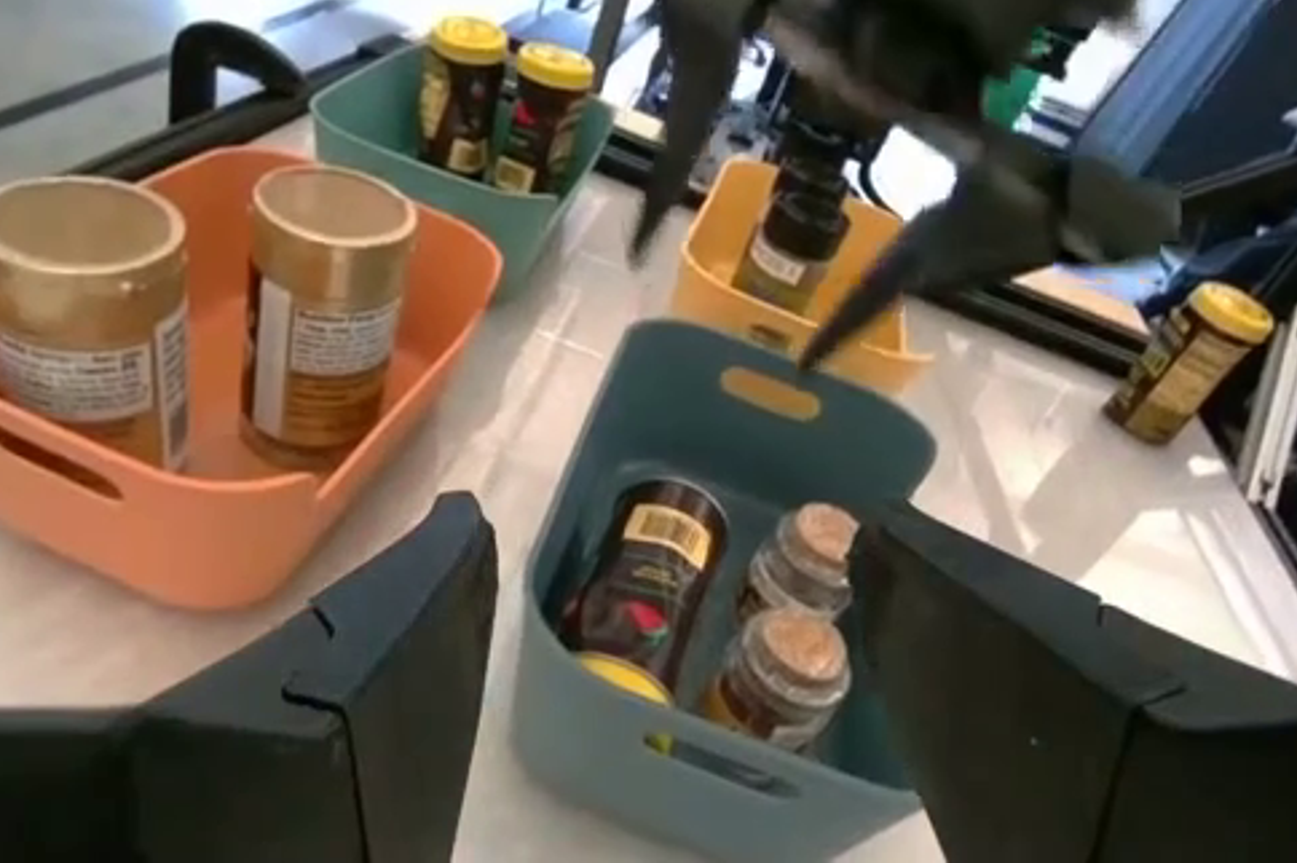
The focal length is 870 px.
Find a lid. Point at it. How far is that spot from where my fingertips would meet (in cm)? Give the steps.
Where the fingertips would meet: at (670, 540), depth ≈ 11.0 cm
Lid: at (470, 41), depth ≈ 54.2 cm
Ahead = object depth − fingertip depth = 54.2 − 11.0 = 43.2 cm
Right of the fingertips ≈ -8.5 cm
Down from the fingertips ≈ -23.7 cm
Total distance = √(ahead² + right² + down²) = √(43.2² + (-8.5)² + (-23.7)²) = 50.0 cm
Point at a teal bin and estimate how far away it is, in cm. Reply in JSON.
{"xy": [708, 416], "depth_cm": 40.7}
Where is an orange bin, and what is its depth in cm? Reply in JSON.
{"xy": [202, 532], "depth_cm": 25.9}
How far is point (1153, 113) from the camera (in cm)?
359.5
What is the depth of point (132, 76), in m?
2.478
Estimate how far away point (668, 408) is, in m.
0.405
